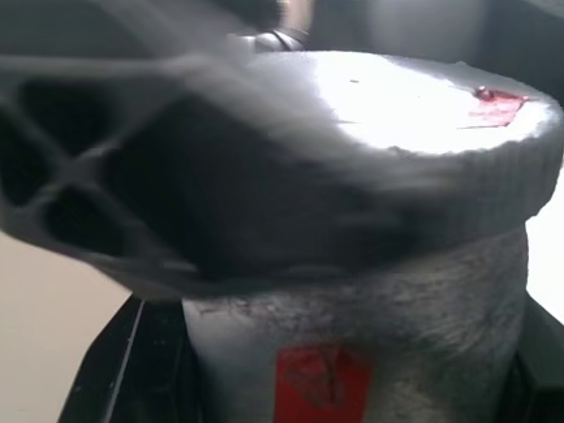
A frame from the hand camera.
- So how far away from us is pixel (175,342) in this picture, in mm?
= 65
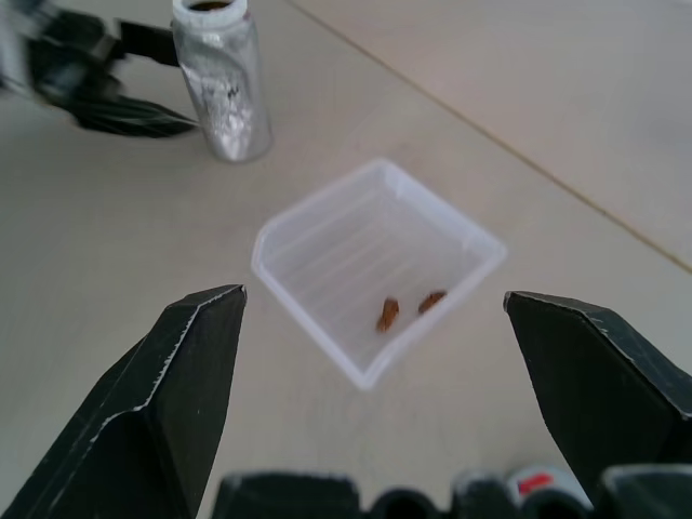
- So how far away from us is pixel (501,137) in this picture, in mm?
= 352
